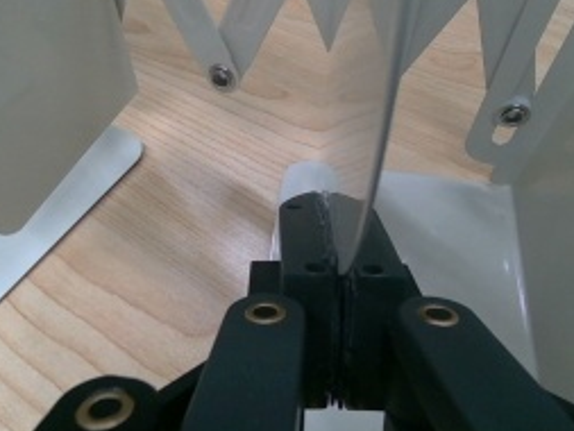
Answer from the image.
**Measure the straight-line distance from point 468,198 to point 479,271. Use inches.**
1.2 inches.

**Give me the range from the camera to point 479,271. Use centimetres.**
16.9 centimetres.

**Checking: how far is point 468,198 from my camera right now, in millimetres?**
185 millimetres.

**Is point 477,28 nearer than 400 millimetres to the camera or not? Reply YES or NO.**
YES.

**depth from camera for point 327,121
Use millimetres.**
208 millimetres.

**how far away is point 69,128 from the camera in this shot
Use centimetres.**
17.5 centimetres.

